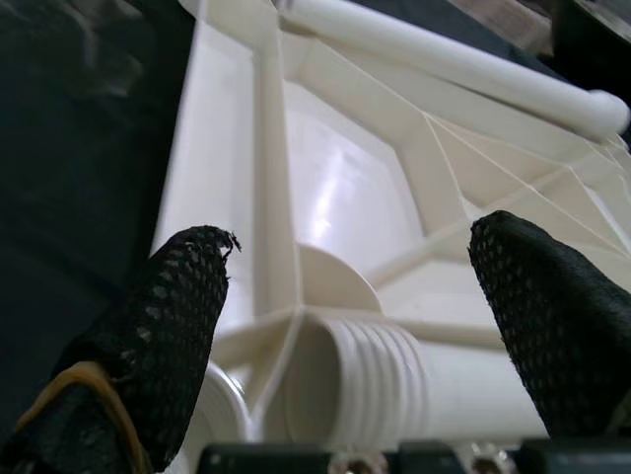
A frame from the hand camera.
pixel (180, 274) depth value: 75 millimeters
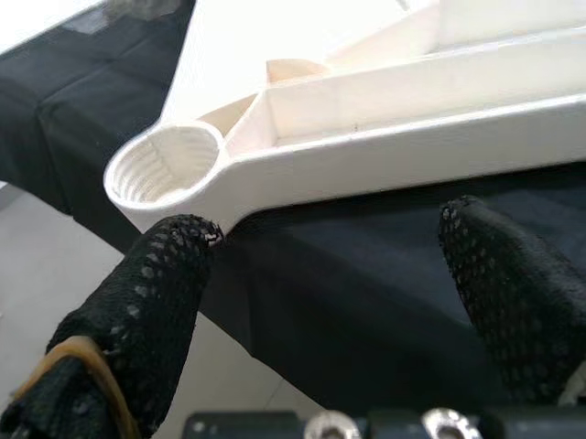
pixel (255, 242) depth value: 191 millimeters
